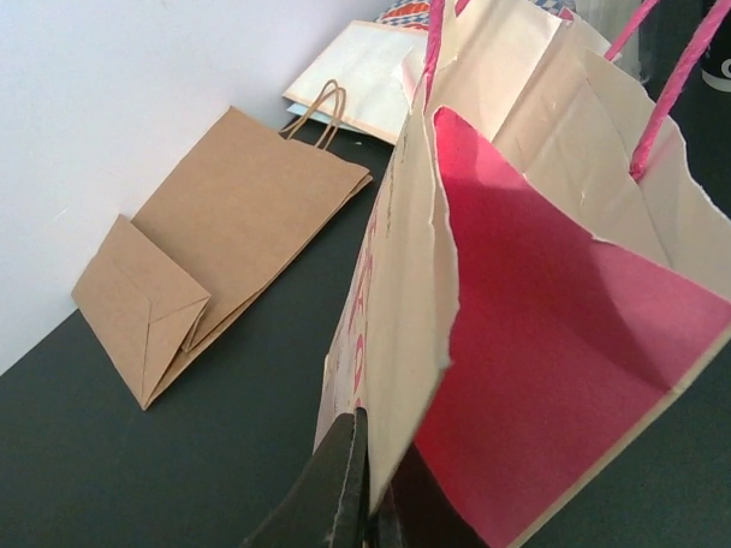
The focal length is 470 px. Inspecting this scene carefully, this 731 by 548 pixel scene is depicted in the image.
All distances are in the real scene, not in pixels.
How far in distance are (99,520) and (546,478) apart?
36.2 centimetres

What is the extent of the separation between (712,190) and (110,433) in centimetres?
51.4

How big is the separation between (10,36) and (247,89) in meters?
0.25

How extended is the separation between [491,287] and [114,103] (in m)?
0.54

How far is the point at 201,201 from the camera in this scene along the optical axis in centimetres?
54.5

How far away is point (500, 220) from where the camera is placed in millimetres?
147

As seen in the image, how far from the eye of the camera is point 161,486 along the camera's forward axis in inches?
13.87

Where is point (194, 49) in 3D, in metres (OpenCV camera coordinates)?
(-0.205, -0.268, 0.562)

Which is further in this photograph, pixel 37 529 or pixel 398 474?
pixel 37 529

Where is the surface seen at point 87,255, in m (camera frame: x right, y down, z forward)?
(-0.338, -0.023, 0.571)

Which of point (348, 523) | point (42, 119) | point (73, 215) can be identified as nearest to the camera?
point (348, 523)

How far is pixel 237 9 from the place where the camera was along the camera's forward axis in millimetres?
576

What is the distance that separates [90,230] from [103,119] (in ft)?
0.43

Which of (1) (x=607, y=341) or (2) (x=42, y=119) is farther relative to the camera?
(2) (x=42, y=119)

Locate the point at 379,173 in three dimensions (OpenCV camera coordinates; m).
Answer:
(0.014, -0.104, 0.490)

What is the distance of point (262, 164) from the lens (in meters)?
0.54

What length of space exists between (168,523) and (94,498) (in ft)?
0.28

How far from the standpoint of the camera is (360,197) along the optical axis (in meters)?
0.48

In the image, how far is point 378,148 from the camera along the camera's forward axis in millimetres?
519

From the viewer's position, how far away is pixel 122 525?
344 mm

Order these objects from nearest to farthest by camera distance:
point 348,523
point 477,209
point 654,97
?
1. point 348,523
2. point 477,209
3. point 654,97

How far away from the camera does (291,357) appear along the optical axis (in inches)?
15.06

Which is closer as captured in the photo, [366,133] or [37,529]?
[37,529]
